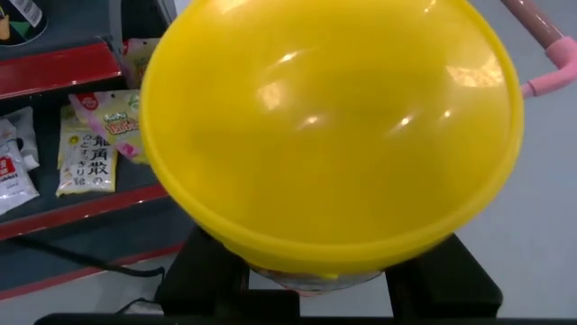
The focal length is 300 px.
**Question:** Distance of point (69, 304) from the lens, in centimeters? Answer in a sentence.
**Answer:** From the lens, point (69, 304) is about 102 cm away.

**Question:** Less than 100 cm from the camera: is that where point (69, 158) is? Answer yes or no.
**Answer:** yes

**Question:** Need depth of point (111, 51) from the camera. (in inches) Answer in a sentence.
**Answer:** Point (111, 51) has a depth from the camera of 14 in.

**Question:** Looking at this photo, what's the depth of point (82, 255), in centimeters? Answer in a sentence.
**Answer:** In camera coordinates, point (82, 255) has a depth of 105 cm.

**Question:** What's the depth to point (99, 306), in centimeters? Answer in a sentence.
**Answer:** In this image, the depth of point (99, 306) is roughly 102 cm.

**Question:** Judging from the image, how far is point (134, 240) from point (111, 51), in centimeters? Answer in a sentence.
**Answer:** Taking depth into account, point (134, 240) and point (111, 51) are 88 cm apart.

